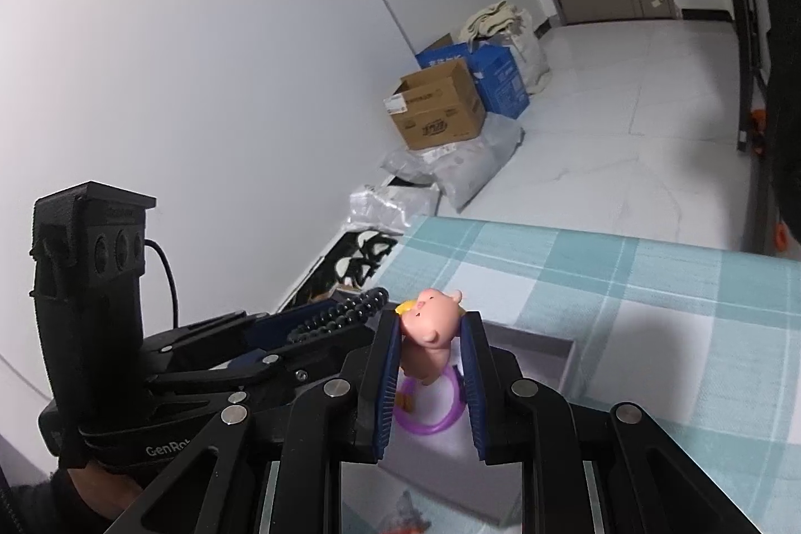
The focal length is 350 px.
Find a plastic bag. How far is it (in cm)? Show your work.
Pixel: (380, 208)
Edge pixels: (349, 208), (435, 211)
Apparent span = √((435 - 349)² + (211 - 208)²) = 86 px
Physical span ≈ 27.5 cm
Depth = focal length · physical span / apparent span = 350 · 27.5 / 86 = 111.9 cm
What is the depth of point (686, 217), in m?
0.653
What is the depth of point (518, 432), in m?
0.067
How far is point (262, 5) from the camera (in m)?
0.751
